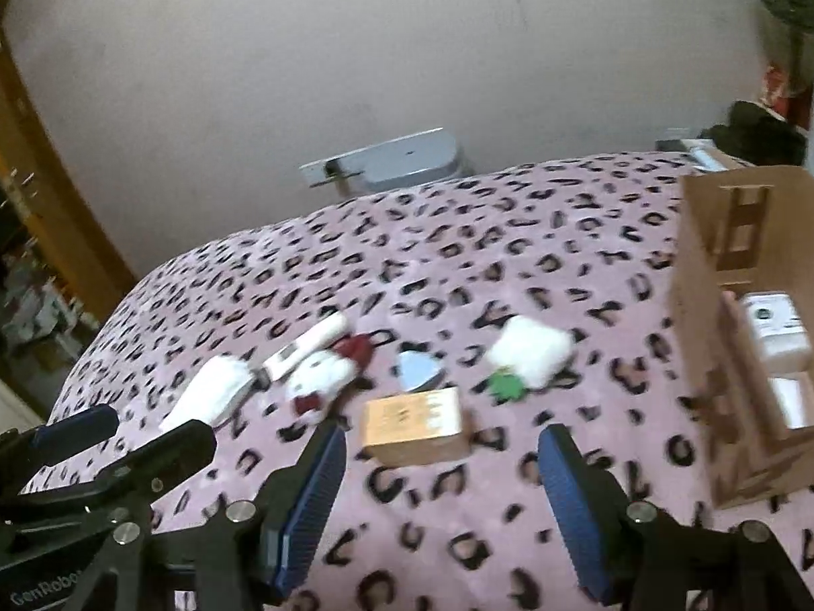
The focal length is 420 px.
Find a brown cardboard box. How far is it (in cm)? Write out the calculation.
Location: (416, 427)
Opposite edges: (362, 436), (467, 422)
Size in pixels = sqrt((467 - 362)^2 + (436 - 422)^2) = 106 px
True size: about 8.6 cm
Depth = focal length * true size / size in pixels = 420 * 8.6 / 106 = 34.1 cm
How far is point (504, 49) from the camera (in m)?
1.02
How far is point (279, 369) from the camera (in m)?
0.43
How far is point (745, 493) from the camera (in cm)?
21.7
